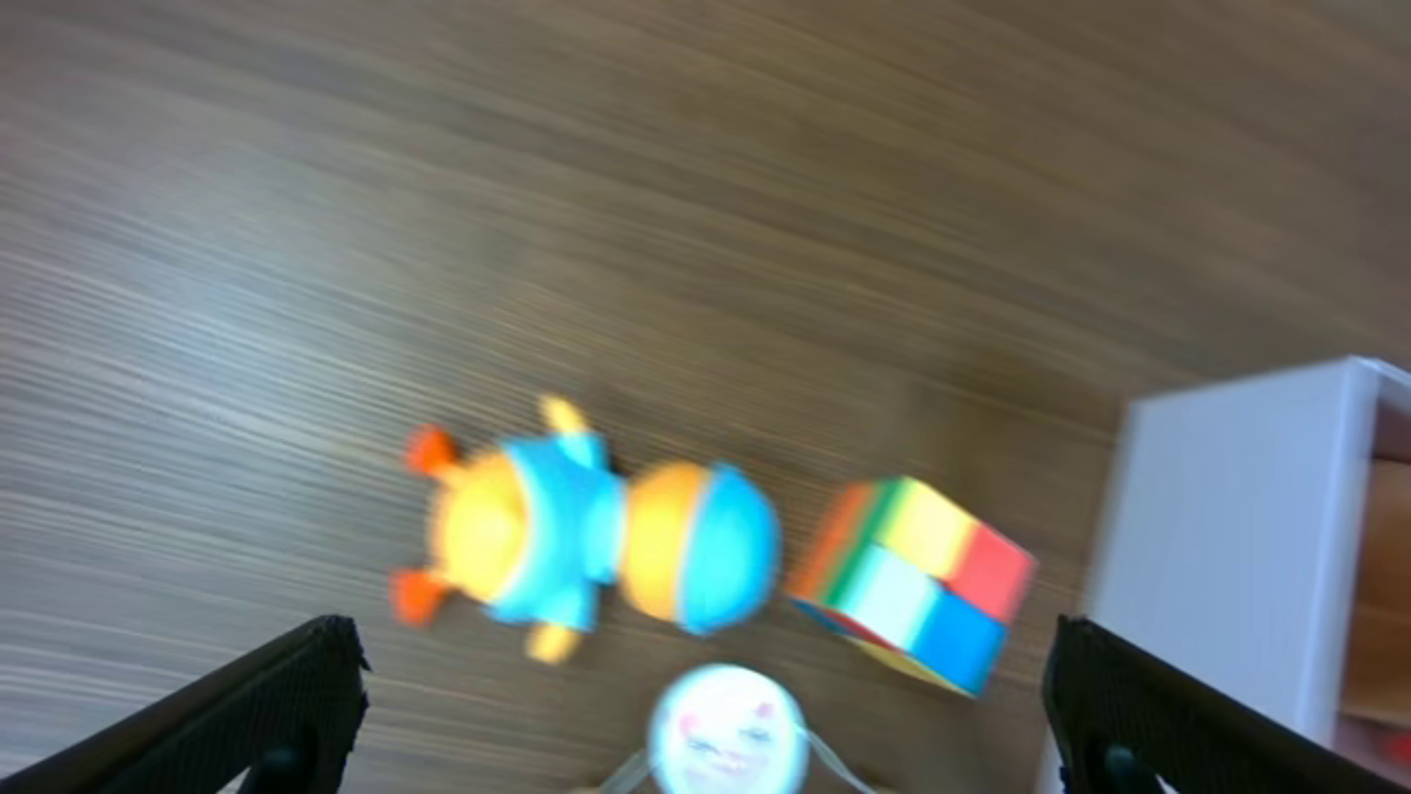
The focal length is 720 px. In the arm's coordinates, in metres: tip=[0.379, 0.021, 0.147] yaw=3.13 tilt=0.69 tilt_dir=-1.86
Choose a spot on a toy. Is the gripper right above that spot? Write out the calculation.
Toy: pixel (585, 537)
Where the gripper would land: (605, 589)
Error right in the image ≈ -0.008 m
Error up in the image ≈ 0.016 m
Image right, in the arm's axes = (cos(yaw), sin(yaw)) = (cos(3.13), sin(3.13)) = (-1.000, 0.012)
Image up, in the arm's axes = (-sin(yaw), cos(yaw)) = (-0.012, -1.000)
Move = error right × image right + error up × image up = -0.008 × (-1.000, 0.012) + 0.016 × (-0.012, -1.000) = (0.008, -0.016) m
New position = tip + move = (0.379, 0.021) + (0.008, -0.016) = (0.387, 0.005) m
Length of the move = √(0.008² + (-0.016)²) = 0.018 m
Lined up (within 0.02 m)? 0.018 < 0.02, so yes
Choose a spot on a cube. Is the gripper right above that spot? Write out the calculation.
Cube: pixel (916, 583)
Where the gripper would land: (605, 589)
Error right in the image ≈ 0.094 m
Error up in the image ≈ 0.003 m
Image right, in the arm's axes = (cos(yaw), sin(yaw)) = (cos(3.13), sin(3.13)) = (-1.000, 0.012)
Image up, in the arm's axes = (-sin(yaw), cos(yaw)) = (-0.012, -1.000)
Move = error right × image right + error up × image up = 0.094 × (-1.000, 0.012) + 0.003 × (-0.012, -1.000) = (-0.094, -0.002) m
New position = tip + move = (0.379, 0.021) + (-0.094, -0.002) = (0.285, 0.019) m
Length of the move = √((-0.094)² + (-0.002)²) = 0.094 m
Lined up (within 0.02 m)? 0.094 ≥ 0.02, so no
